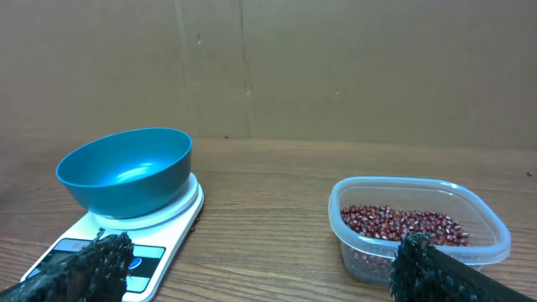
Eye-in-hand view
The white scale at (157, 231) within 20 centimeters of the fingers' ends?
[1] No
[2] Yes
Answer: [1]
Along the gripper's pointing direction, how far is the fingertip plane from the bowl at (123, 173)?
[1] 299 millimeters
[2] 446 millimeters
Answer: [1]
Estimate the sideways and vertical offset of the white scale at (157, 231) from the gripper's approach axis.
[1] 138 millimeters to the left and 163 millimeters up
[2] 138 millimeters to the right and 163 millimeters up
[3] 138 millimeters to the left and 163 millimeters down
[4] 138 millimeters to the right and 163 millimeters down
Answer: [3]
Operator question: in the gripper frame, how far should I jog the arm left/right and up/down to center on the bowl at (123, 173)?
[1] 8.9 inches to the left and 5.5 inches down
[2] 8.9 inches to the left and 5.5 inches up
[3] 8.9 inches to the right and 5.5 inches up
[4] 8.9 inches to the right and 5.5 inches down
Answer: [1]
